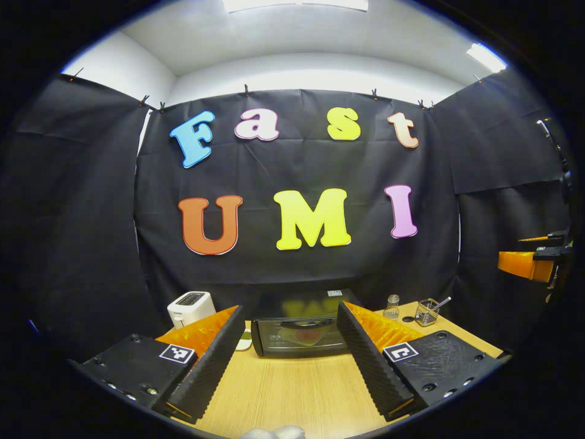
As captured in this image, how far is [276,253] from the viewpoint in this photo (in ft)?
2.77

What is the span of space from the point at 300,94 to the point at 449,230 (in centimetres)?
122.2

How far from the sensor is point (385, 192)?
2.863 feet

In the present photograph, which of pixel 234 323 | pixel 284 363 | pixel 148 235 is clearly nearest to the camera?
pixel 234 323

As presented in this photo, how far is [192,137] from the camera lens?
0.85 m

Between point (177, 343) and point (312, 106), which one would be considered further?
point (312, 106)

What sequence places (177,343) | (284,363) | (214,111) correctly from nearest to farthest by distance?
(177,343) < (284,363) < (214,111)

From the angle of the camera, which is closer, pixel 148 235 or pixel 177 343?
pixel 177 343

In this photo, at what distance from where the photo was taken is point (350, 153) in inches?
36.04

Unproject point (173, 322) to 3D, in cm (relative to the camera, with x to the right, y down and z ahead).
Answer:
(-42.1, 40.9, 50.1)

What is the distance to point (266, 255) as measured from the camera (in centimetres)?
84.1

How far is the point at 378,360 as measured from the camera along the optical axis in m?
0.06

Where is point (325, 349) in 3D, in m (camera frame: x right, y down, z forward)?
(0.100, 0.447, 0.464)

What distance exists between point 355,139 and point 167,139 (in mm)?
1023

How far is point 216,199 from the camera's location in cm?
84.9

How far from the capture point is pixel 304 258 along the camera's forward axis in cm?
84.6

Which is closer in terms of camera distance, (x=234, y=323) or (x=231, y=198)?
(x=234, y=323)

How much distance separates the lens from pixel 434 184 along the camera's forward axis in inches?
33.48

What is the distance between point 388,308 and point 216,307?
74.3cm

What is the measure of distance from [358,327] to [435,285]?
111.2cm

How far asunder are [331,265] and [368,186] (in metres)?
0.47

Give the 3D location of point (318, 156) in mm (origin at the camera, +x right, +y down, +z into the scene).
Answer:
(126, -351, 900)

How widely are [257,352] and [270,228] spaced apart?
1.888 ft
